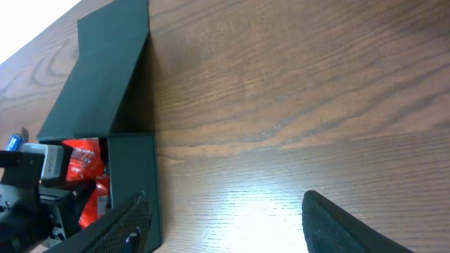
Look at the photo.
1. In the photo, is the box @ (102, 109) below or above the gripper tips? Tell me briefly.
The box @ (102, 109) appears above the gripper tips in the photo.
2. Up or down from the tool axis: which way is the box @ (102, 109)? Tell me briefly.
It's down in the gripper's frame.
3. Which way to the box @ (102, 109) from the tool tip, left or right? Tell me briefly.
I'd say left.
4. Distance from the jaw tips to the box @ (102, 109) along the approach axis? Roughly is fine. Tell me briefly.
Roughly 23 cm.
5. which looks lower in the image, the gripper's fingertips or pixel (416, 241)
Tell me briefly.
In the image, pixel (416, 241) appears lower than the gripper's fingertips.
